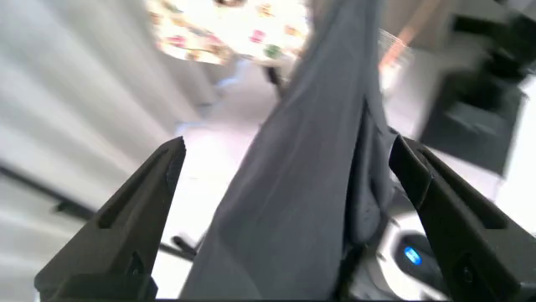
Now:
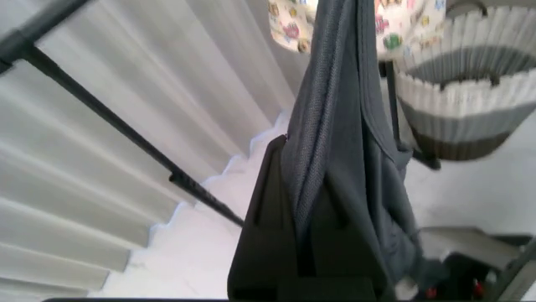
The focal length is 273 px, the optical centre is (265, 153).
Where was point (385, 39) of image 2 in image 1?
[266, 50]
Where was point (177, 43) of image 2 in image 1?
[43, 54]
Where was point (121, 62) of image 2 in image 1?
out of view
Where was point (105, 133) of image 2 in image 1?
out of view
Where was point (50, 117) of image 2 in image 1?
out of view
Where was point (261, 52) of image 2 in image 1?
[149, 63]
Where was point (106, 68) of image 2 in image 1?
out of view
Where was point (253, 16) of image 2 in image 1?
[135, 26]
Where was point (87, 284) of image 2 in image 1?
out of view
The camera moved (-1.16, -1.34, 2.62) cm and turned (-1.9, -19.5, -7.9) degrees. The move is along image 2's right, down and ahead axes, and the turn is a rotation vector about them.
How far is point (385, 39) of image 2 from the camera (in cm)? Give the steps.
Match in image 1: (266, 50)
Lens distortion: small
With the camera's turn undone = (266, 50) rotated by (1.9, 19.5, 7.9) degrees = (380, 40)
Shift in x = 380 − 385 = -5 px, too small to triangulate
Depth by eye ≈ 74.0 cm
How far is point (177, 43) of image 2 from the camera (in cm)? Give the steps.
Match in image 1: (43, 54)
Lens distortion: small
With the camera's turn undone = (43, 54) rotated by (1.9, 19.5, 7.9) degrees = (179, 42)
Shift in x = 179 − 177 = 2 px, too small to triangulate
Depth by eye ≈ 112.0 cm
